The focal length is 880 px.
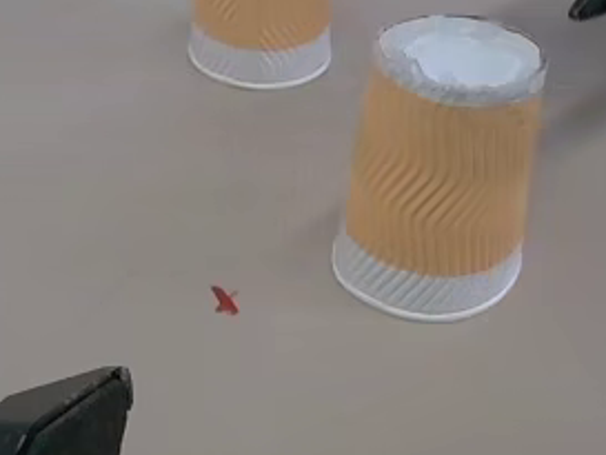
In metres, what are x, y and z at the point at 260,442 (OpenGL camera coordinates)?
(-0.013, -0.066, -0.265)

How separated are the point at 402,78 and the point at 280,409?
0.11 metres

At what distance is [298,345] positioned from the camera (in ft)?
0.98

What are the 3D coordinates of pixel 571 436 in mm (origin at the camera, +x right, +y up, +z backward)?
(86, -67, -270)

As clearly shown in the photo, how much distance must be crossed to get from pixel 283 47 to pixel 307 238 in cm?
11.9

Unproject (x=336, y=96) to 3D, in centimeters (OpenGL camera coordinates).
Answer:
(1.6, 6.1, -42.2)

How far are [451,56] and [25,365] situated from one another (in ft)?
0.56

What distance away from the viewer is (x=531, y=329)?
0.31 meters

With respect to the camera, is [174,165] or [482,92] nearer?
[482,92]

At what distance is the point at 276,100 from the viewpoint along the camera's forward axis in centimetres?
41.9

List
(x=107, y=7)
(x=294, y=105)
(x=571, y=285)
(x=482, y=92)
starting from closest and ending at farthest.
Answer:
(x=482, y=92) → (x=571, y=285) → (x=294, y=105) → (x=107, y=7)

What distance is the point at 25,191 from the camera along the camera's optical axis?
360 millimetres

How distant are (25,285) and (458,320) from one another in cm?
15.6

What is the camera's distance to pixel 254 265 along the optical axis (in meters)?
0.33

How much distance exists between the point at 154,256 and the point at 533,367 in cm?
14.5

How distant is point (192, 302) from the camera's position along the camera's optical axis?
314mm

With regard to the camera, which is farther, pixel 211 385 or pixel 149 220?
pixel 149 220

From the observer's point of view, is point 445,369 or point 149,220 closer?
point 445,369

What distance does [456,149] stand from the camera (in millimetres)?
286

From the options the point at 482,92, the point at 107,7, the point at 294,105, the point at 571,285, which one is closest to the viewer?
the point at 482,92

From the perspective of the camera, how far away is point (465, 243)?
0.995 ft

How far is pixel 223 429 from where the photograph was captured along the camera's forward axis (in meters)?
0.27

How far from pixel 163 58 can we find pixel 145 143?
0.07 m
